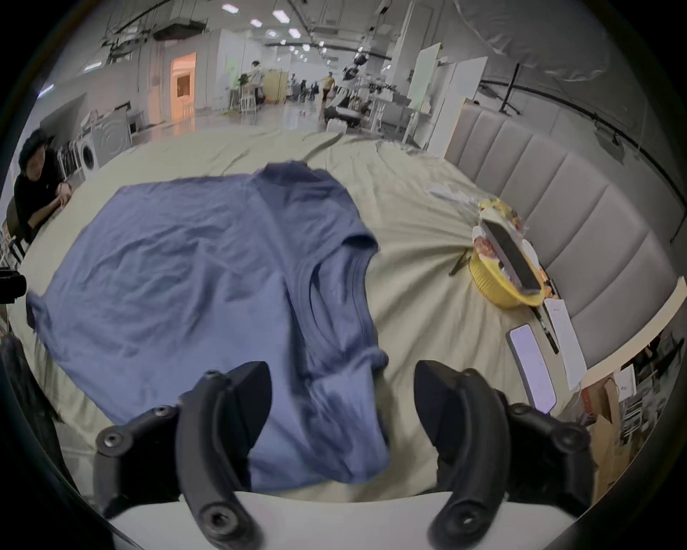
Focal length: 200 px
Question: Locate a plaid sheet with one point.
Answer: Not visible.

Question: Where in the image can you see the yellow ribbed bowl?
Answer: <493, 286>

